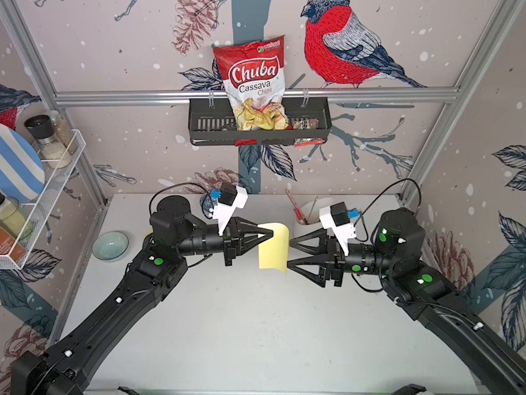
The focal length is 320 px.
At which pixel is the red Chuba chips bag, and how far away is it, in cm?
(252, 70), 80.9 cm
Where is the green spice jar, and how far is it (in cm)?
(4, 211), 65.2 cm
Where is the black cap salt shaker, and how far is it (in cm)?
(42, 128), 79.7 cm
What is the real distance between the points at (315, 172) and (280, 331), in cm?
62.4
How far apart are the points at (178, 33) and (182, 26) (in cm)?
2.3
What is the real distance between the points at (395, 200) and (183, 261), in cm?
98.9
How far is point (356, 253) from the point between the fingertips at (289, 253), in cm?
12.5
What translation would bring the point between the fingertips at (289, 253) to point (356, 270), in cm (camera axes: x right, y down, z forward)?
11.7, 2.8, -4.4
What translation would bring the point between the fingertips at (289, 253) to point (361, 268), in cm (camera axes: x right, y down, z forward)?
12.4, 2.3, -5.0
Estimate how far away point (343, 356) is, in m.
0.864
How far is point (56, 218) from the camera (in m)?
1.011
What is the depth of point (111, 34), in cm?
84.5
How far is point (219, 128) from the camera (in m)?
0.942
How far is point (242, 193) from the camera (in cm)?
56.9
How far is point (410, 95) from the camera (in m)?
0.955
